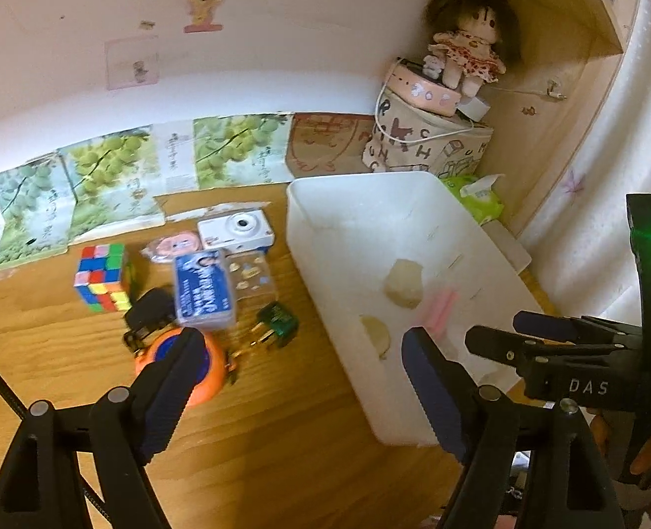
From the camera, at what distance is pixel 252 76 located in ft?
1.17

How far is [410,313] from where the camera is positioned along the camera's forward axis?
37.1 cm

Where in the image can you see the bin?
(334, 267)

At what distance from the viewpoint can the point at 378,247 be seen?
430 millimetres

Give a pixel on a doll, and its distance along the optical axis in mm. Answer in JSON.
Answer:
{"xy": [468, 43], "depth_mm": 351}

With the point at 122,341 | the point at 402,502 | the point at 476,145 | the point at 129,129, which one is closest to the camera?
the point at 402,502

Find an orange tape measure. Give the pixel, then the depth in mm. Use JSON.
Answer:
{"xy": [213, 367], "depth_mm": 243}

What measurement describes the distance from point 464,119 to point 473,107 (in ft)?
0.10

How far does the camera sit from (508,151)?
45.9cm

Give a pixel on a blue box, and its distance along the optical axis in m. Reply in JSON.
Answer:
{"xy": [203, 292], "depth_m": 0.289}

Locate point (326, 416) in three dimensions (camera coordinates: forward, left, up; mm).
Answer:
(274, -4, -149)

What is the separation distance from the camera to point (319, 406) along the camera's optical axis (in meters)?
0.28

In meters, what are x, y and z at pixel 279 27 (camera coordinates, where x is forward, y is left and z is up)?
(0.312, 0.055, 0.315)

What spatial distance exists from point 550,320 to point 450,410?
0.18 metres

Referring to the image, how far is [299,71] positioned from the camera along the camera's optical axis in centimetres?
38.1

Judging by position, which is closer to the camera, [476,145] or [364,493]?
[364,493]

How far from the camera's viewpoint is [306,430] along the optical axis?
0.856ft

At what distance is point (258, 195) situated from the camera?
0.44m

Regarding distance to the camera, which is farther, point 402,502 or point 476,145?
point 476,145

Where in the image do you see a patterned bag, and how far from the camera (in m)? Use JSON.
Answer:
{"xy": [424, 148], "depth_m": 0.430}

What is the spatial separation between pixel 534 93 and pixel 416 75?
0.740ft

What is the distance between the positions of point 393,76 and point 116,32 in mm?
407
